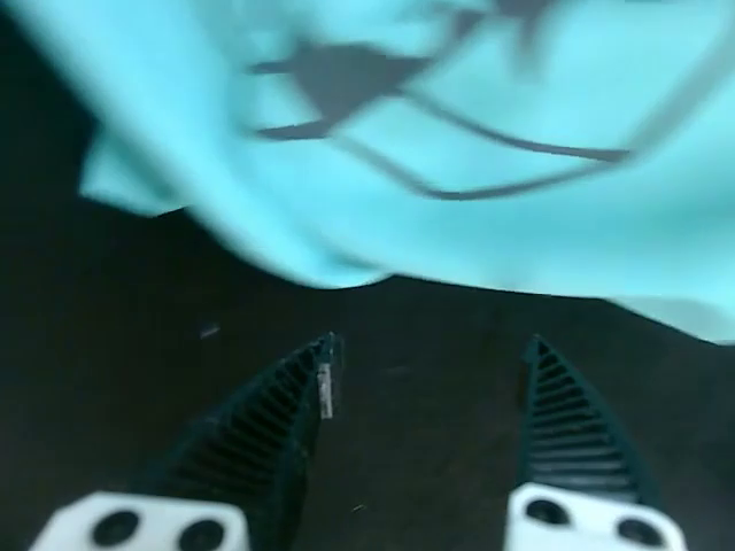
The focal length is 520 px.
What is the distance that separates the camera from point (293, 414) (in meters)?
0.105

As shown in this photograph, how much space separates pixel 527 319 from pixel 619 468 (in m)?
0.106

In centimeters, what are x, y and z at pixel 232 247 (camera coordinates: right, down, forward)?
(-4.6, -0.7, 18.5)

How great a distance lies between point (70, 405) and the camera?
0.213 m

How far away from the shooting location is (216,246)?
0.608ft

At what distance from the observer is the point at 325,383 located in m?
0.121

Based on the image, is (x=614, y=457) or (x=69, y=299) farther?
(x=69, y=299)

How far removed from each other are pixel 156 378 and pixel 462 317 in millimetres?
121

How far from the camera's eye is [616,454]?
0.090 metres

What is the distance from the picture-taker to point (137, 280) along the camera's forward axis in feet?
0.629

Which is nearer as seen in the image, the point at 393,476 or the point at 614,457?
the point at 614,457

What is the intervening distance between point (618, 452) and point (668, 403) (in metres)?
0.135

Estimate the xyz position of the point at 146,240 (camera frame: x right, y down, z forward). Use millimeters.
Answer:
(-77, -10, 186)

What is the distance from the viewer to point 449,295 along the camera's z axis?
0.189 meters

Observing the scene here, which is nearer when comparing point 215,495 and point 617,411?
point 215,495

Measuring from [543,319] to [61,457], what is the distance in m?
0.206

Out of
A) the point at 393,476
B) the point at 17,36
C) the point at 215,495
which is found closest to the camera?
the point at 215,495

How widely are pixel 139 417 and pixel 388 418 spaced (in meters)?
0.102

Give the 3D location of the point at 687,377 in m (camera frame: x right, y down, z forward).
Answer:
(0.122, 0.041, 0.197)

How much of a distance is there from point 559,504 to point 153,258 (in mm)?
157

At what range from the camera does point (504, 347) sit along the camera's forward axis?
195 millimetres

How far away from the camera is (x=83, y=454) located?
0.222 m

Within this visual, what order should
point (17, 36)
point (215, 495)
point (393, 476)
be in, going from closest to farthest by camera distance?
point (215, 495), point (17, 36), point (393, 476)
